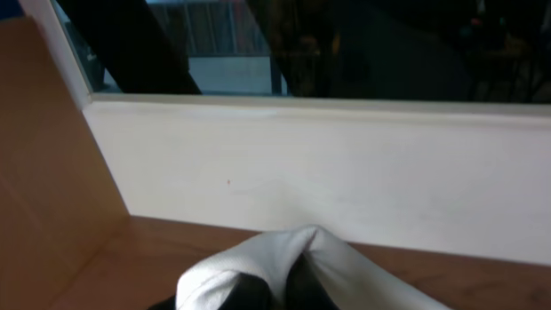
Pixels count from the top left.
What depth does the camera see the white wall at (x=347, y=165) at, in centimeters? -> Around 63 centimeters.
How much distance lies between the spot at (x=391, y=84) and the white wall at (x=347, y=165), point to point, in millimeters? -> It's about 188 millimeters.
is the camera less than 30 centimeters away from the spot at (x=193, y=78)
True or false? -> false
